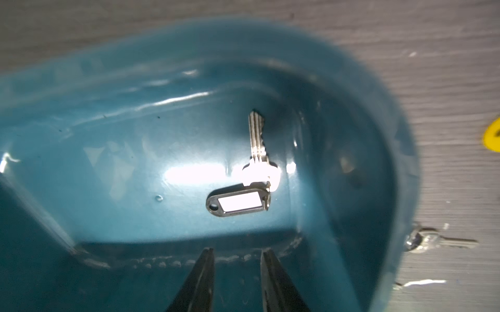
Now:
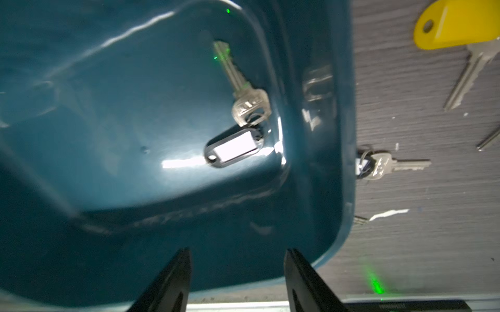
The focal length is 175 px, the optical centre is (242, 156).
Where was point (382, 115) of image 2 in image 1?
[437, 198]
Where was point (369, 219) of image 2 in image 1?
[404, 285]
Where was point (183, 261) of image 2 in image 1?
on the gripper
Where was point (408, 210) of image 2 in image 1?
[445, 281]
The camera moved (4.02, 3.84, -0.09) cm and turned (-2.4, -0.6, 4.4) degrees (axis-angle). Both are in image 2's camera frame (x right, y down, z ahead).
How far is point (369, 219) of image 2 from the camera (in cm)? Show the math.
Match in image 1: (404, 285)
Lens distortion: small, but non-square pixels can throw off triangulation
Depth by eye ~ 17.1 cm
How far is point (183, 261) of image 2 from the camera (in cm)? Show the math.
Match in image 1: it moves with the camera, so can't triangulate
Depth by eye ~ 8.3 cm
